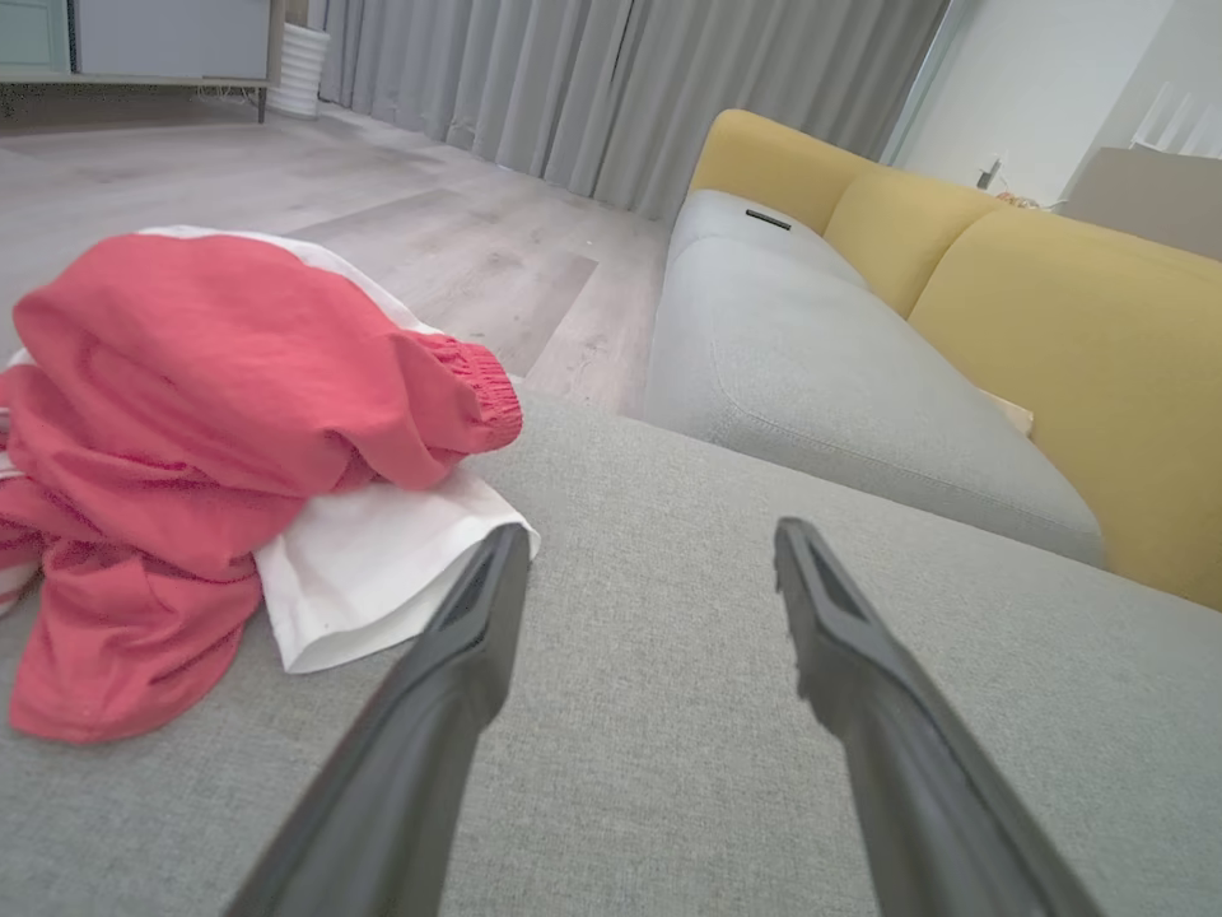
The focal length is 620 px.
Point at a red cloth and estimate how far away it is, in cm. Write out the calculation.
Position in the image: (225, 392)
Endpoints: (44, 287), (258, 546)
Apparent span = √((258 - 44)² + (546 - 287)²) = 336 px
Actual span ≈ 11.5 cm
Distance from the camera = focal length · actual span / apparent span = 620 · 11.5 / 336 = 21.2 cm
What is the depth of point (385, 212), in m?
2.027
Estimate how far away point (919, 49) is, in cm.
316.1
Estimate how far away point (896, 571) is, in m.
0.402
